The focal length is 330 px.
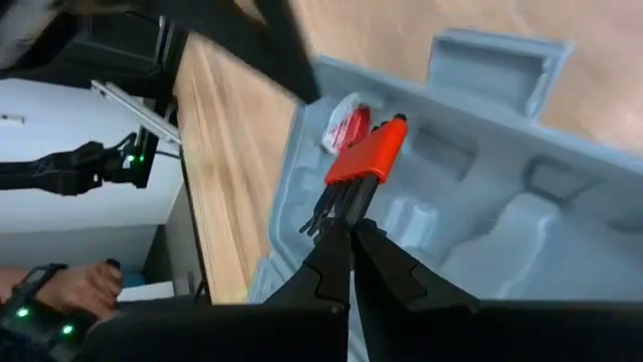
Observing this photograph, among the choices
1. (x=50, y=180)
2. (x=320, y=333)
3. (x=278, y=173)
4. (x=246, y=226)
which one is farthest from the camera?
(x=50, y=180)

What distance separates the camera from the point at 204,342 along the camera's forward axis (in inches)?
1.33

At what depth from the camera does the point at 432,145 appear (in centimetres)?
14.1

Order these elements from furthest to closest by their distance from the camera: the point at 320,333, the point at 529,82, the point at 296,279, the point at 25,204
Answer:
the point at 25,204 > the point at 529,82 > the point at 296,279 > the point at 320,333

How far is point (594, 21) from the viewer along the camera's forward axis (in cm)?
10.2

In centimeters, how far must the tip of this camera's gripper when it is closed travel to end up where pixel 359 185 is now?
2.0

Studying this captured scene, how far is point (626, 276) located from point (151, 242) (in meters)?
3.662

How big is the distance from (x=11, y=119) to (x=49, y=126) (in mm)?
170

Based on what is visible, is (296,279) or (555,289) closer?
(296,279)

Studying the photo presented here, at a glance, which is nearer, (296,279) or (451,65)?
(296,279)

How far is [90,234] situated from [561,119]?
3.503 metres

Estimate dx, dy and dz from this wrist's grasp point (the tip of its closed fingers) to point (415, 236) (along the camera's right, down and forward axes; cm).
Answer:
(2.9, 0.5, 2.9)

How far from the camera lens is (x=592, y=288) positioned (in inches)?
3.75

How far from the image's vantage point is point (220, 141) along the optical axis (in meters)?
0.352

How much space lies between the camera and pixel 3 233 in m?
2.497

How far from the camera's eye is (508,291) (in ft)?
0.372

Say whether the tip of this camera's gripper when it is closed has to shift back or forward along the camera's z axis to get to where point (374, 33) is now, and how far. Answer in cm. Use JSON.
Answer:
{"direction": "forward", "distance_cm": 6.7}

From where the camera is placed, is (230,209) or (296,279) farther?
(230,209)

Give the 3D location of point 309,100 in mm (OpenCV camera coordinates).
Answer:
(-5, -31, 122)

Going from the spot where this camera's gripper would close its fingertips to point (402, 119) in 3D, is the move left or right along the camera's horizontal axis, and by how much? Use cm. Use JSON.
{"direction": "right", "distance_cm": 2.2}

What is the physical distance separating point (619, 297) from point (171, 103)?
1.779 ft

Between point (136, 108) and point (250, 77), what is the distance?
28.2 cm

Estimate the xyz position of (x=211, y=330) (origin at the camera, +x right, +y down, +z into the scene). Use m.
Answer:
(-0.011, 0.015, 0.033)

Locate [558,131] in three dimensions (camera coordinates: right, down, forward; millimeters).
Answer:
(77, -17, 106)

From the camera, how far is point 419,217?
0.136 meters

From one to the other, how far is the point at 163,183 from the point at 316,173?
2866mm

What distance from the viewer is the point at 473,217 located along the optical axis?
0.413 ft
